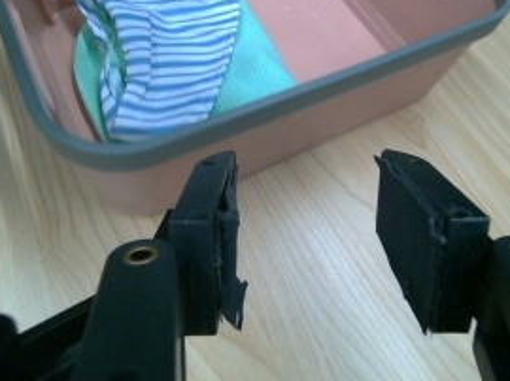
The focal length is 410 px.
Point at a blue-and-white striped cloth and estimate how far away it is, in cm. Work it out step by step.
Position in the image: (161, 17)
Opposite edges: (105, 57), (237, 25)
Size in the image = √((237 - 105)² + (57 - 25)²) = 136 px
Real size ≈ 8.9 cm
Depth = focal length × real size / size in the image = 410 × 8.9 / 136 = 26.8 cm
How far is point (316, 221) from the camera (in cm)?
24.9
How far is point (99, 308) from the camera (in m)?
0.054
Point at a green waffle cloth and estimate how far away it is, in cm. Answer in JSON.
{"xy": [257, 76], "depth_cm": 26.1}
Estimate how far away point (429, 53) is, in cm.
21.5
